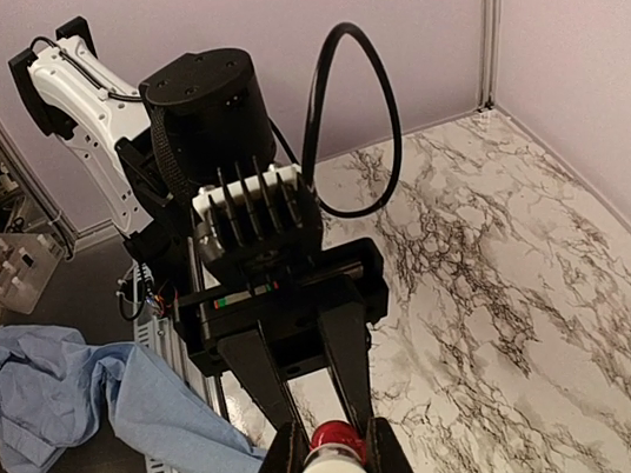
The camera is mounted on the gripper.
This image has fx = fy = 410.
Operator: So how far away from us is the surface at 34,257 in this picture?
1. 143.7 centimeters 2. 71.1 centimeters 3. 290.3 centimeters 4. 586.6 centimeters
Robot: 2. 71.1 centimeters
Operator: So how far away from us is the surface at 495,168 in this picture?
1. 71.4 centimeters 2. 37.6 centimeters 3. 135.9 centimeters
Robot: 1. 71.4 centimeters
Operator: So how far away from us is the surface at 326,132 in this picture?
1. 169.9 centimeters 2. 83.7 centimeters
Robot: 2. 83.7 centimeters
